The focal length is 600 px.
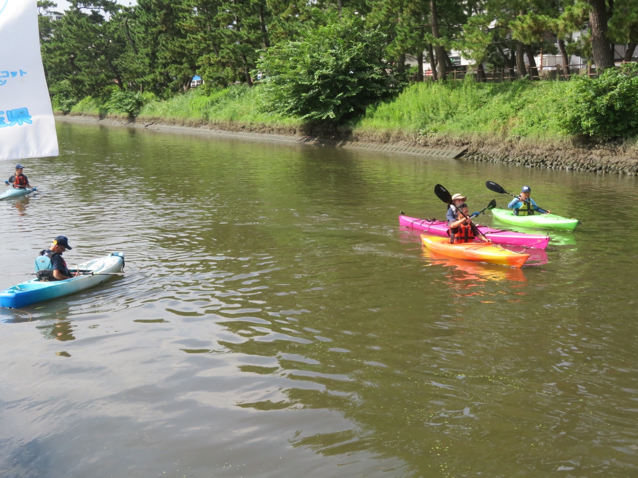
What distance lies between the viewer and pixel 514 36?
2304 centimetres

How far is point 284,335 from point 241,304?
4.51ft

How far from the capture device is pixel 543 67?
31.4m

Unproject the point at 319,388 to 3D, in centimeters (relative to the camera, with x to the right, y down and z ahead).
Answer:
(1, 161, 651)

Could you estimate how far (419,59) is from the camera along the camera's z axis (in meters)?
33.7

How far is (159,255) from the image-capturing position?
465 inches

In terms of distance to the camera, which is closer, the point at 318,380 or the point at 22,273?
the point at 318,380

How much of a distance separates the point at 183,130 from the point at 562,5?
30181 mm

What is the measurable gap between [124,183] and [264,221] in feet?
29.0

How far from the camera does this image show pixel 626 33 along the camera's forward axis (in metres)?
20.7

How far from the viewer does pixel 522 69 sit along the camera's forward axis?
28.3 meters

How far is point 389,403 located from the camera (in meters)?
6.17

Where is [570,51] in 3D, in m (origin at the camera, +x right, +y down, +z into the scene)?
(10.01, -7.48, 24.02)

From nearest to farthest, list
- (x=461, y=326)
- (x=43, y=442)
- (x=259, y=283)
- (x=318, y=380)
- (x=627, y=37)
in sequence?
1. (x=43, y=442)
2. (x=318, y=380)
3. (x=461, y=326)
4. (x=259, y=283)
5. (x=627, y=37)

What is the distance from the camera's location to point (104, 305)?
930 centimetres

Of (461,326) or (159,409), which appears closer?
(159,409)

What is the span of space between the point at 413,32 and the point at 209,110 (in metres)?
21.2

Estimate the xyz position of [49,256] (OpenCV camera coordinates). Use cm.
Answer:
(-438, 29, 980)

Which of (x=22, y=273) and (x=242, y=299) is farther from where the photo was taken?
(x=22, y=273)

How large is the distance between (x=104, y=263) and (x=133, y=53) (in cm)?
5607

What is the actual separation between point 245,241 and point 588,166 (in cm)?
1432

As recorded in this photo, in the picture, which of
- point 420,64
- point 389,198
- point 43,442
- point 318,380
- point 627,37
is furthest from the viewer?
point 420,64

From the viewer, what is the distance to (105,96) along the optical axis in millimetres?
66384
